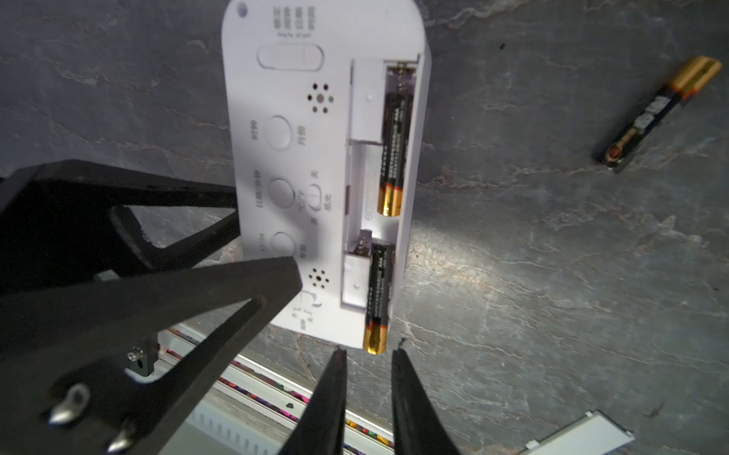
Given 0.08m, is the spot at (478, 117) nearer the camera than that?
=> no
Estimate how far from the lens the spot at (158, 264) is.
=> 0.112m
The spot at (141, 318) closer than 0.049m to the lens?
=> no
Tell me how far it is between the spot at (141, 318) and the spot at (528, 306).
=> 0.170m
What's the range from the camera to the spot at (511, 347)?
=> 0.154m
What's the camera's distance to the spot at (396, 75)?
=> 0.084m
